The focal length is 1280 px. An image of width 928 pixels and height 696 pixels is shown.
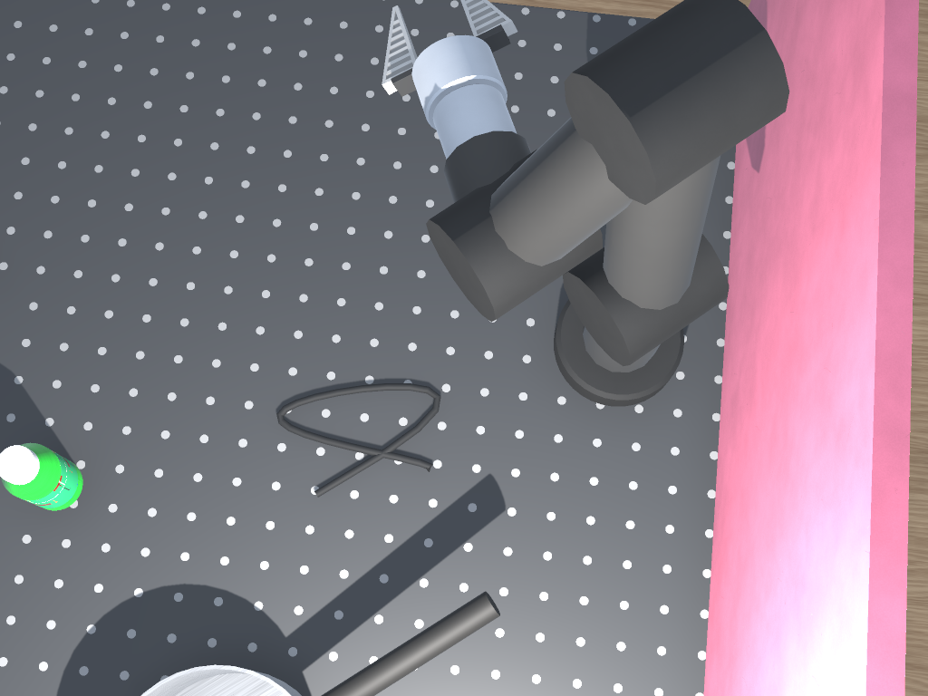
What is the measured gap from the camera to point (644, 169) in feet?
2.305

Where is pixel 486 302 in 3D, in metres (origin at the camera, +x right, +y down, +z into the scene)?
(0.015, -0.032, 0.892)

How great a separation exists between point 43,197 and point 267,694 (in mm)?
500

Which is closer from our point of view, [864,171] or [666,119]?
[666,119]

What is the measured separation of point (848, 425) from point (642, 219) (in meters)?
0.182

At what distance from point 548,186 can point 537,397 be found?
0.372 metres

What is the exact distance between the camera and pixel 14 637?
1089 mm

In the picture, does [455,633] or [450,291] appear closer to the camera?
[455,633]

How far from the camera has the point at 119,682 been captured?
3.544ft

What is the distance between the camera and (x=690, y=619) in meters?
1.097

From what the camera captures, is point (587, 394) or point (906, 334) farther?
point (587, 394)

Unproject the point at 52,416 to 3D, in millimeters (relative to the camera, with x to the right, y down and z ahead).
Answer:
(-366, 61, 1137)

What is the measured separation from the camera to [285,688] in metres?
1.010

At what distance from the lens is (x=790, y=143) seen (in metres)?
0.974

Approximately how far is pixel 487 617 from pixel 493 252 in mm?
292

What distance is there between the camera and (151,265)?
1.174 metres

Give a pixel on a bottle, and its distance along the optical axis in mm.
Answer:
[40, 476], 1033 mm

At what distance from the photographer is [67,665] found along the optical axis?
3.554 ft
